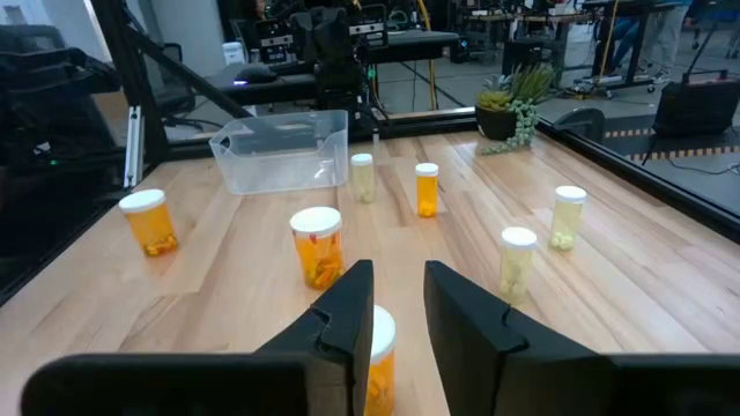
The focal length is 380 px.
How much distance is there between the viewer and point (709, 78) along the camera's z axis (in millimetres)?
3079

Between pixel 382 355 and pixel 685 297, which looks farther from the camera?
pixel 685 297

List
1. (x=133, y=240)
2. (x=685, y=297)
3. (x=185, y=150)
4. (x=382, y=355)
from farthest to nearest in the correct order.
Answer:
(x=185, y=150) → (x=133, y=240) → (x=685, y=297) → (x=382, y=355)

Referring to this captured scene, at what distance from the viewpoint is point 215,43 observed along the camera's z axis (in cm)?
468.2

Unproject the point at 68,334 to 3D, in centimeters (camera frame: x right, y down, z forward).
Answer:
(-26.0, 10.6, 32.1)

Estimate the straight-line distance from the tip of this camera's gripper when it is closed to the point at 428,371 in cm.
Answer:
18.5

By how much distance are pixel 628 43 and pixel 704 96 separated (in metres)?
1.516

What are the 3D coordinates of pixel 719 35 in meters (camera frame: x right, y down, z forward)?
(3.827, -1.926, 4.081)

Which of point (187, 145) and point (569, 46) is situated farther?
point (569, 46)

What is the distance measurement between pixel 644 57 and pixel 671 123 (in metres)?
1.457

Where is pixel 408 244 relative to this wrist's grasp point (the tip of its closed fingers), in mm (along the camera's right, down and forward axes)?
(32, 17, 299)

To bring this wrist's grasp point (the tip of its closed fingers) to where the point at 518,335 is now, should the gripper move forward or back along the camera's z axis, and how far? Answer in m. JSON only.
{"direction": "back", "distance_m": 0.045}

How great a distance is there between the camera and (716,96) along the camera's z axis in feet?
9.925

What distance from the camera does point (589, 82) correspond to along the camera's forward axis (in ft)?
14.706

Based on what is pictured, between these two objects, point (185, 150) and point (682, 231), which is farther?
point (185, 150)

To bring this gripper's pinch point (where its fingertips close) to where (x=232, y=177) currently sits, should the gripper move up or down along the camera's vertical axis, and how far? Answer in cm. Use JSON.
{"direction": "up", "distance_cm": 6.8}

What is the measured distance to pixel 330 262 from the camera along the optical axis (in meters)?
0.337

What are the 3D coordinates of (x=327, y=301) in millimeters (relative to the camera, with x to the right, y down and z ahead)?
(-9, 19, 77)

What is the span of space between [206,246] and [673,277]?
0.471m

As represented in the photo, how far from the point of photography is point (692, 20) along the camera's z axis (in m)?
4.196

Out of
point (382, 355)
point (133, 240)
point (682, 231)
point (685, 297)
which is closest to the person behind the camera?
point (382, 355)

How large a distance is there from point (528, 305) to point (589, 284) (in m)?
0.065

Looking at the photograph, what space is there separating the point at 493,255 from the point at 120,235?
1.468ft

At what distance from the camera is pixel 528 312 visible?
308mm

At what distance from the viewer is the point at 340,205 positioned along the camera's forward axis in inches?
19.68

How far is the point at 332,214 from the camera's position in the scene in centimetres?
33.8

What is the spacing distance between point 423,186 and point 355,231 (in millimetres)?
95
